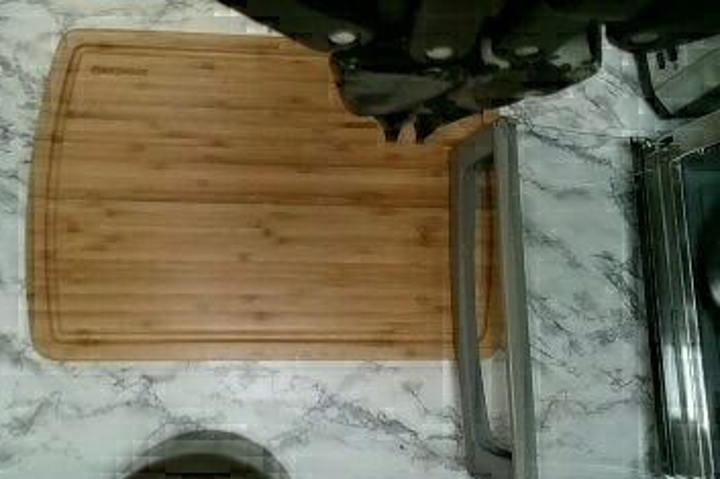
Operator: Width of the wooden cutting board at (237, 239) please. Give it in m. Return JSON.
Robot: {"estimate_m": 0.366}
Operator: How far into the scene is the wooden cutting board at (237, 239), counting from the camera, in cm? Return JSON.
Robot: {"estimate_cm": 55.0}
